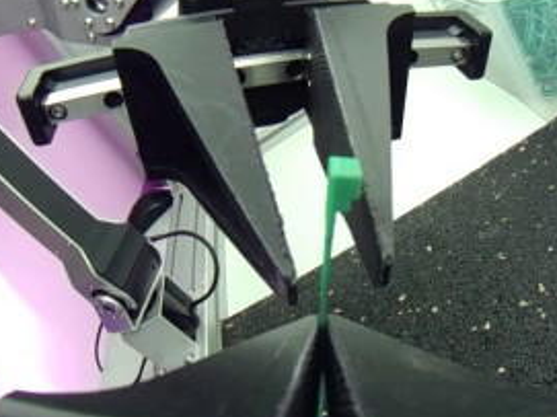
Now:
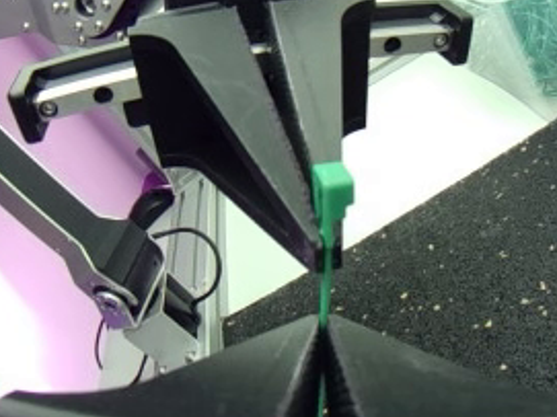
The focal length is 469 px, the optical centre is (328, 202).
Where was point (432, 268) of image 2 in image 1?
[430, 269]
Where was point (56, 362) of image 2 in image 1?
[57, 363]
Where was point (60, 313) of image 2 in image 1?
[60, 315]
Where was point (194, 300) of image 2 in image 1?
[192, 303]
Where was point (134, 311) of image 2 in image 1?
[133, 314]
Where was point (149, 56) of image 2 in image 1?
[133, 65]
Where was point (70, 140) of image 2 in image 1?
[73, 142]
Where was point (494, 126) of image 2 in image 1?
[492, 125]
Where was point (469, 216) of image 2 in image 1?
[467, 217]
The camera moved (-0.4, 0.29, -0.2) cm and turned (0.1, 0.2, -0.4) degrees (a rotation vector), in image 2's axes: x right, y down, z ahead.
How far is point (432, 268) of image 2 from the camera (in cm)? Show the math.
In image 1: (430, 269)
Lens distortion: small
With the camera's turn undone = (430, 269) rotated by (-0.1, -0.2, 0.4) degrees = (428, 270)
Parallax in x = 428 − 432 = -4 px, too small to triangulate
Estimated depth ≈ 39.8 cm
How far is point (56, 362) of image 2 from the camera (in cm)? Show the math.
In image 1: (57, 363)
Lens distortion: too large to triangulate
Estimated depth ≈ 145.3 cm
